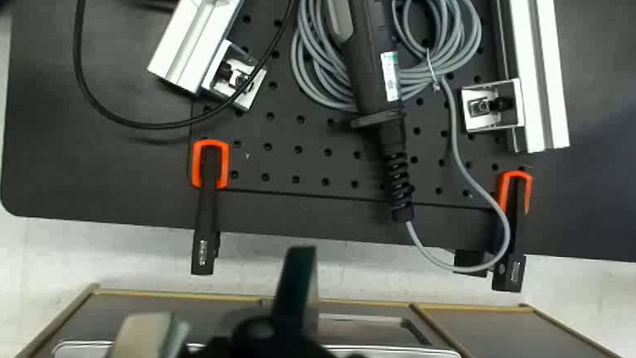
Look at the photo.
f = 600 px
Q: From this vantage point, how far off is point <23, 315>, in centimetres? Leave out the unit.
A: 118.6
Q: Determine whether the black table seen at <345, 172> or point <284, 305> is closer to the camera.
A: point <284, 305>
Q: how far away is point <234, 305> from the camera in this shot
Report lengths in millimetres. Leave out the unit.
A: 1154
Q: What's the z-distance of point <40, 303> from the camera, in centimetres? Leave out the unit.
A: 118.8
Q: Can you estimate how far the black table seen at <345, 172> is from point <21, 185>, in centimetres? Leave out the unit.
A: 27.7
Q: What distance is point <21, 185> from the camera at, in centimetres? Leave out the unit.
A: 54.1
